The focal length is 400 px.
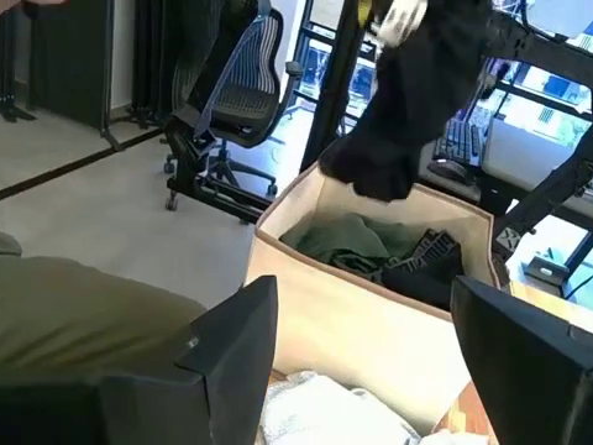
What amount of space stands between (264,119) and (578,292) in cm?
230.5

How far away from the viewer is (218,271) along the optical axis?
6.528 feet

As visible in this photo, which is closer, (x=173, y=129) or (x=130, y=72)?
(x=173, y=129)

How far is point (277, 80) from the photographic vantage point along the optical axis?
2233mm

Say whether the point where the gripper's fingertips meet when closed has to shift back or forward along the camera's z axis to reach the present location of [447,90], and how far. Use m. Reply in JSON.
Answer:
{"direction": "forward", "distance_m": 0.344}

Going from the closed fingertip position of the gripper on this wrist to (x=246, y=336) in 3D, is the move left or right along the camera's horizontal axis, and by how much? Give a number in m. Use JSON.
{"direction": "left", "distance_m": 0.031}

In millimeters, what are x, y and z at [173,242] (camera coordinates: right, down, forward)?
(-619, 104, 2099)

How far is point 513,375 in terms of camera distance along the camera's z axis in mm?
73

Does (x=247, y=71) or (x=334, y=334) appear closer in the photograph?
(x=334, y=334)

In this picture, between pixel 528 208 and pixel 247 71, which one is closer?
pixel 528 208

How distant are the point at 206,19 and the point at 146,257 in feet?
4.070

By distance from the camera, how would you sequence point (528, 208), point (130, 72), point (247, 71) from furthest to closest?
point (130, 72)
point (247, 71)
point (528, 208)

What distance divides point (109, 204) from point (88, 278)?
167.8cm

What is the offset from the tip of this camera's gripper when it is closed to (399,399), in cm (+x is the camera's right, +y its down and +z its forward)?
(10.3, 19.5, 36.0)

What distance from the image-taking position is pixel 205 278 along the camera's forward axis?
76.03 inches

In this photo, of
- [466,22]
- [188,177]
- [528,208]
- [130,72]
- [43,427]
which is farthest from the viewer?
[130,72]

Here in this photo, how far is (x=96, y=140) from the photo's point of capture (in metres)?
2.881

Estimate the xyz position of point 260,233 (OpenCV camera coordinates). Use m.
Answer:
(-0.039, 0.012, 0.447)

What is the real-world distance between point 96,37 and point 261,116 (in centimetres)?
141.2

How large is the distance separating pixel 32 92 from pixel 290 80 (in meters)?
2.033

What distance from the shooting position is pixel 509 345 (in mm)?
74

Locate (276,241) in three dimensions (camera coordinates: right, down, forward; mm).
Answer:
(-21, 21, 441)

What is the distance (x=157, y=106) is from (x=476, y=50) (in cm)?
329.3

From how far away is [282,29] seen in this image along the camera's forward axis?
201.3cm

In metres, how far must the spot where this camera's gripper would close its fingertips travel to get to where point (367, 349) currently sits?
0.373

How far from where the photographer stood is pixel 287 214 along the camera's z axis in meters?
0.553

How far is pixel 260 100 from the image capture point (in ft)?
7.431
